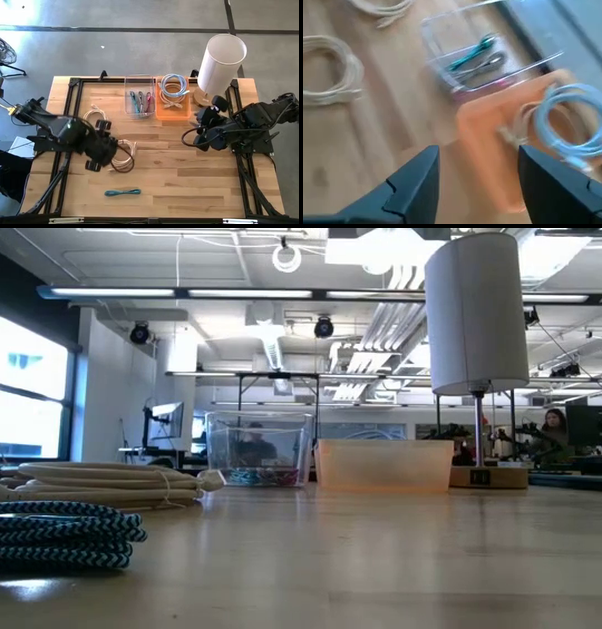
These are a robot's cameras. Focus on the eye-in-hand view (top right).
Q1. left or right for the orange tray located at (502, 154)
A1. Right!

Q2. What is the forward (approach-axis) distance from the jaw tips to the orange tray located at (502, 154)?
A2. 0.344 meters more.

